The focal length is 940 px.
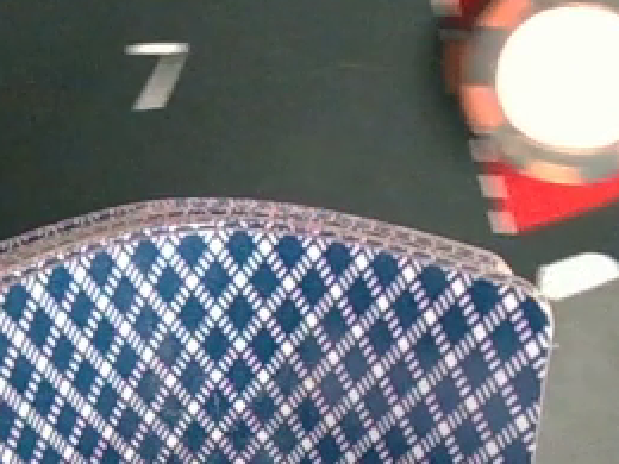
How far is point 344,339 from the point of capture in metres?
0.080

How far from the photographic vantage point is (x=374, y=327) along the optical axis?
7.9 centimetres

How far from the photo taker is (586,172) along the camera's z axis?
0.180 meters

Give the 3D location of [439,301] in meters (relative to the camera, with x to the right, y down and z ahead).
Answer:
(0.011, 0.006, 0.078)

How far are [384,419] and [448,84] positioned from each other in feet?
0.388

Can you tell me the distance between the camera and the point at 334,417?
81 millimetres

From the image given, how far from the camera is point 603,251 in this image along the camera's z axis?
0.645 feet

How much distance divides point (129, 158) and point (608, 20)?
3.74 inches

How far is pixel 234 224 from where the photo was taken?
0.252ft

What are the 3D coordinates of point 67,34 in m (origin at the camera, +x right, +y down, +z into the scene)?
(-0.048, -0.039, 0.181)

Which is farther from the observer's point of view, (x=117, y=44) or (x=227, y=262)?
(x=117, y=44)

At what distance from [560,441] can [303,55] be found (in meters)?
0.098

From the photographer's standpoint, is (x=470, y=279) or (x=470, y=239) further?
(x=470, y=239)

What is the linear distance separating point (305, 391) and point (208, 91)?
0.375 ft

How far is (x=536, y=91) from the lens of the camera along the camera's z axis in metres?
0.177

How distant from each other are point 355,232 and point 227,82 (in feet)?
0.370

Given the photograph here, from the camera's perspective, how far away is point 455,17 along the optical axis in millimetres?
187

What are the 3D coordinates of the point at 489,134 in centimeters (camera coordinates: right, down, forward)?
(3.3, -1.8, 17.7)

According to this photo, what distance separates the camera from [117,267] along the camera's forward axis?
75 millimetres
